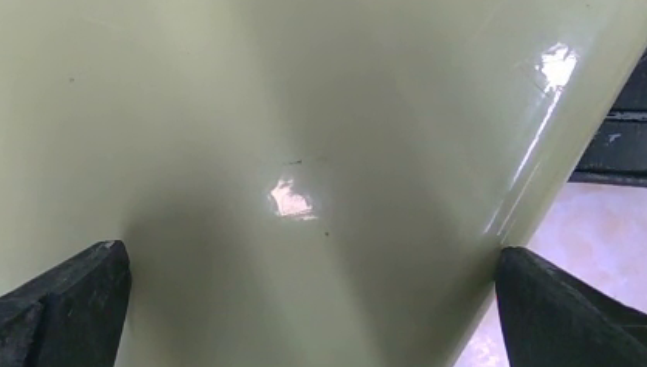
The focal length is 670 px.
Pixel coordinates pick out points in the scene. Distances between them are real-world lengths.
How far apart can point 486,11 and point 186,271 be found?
8.6 centimetres

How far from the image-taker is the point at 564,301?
0.110 metres

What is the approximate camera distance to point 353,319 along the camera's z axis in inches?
5.81

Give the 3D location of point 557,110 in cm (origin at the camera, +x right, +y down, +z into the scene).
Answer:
(5.0, -1.6, 14.4)

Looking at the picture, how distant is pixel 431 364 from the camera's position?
0.148 metres

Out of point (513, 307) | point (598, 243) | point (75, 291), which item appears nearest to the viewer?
point (75, 291)

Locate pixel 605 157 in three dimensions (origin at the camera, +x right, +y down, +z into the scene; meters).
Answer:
(0.097, -0.009, 0.232)

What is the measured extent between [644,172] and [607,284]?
0.327 feet

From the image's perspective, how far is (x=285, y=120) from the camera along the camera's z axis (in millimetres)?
146

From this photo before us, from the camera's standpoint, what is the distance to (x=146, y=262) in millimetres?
149

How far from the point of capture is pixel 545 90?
0.143 metres

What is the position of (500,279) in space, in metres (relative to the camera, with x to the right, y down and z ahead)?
(0.038, 0.020, 0.143)

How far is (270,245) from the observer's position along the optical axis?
148 mm

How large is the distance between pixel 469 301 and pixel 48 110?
10.3cm

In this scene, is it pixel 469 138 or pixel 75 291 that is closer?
pixel 75 291

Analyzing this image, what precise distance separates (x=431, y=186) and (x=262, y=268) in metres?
0.041

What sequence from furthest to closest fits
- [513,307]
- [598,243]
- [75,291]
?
[598,243] > [513,307] > [75,291]

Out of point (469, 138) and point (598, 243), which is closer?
point (469, 138)

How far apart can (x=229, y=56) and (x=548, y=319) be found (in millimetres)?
84

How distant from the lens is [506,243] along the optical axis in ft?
0.479

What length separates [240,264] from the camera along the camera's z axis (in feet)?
0.486
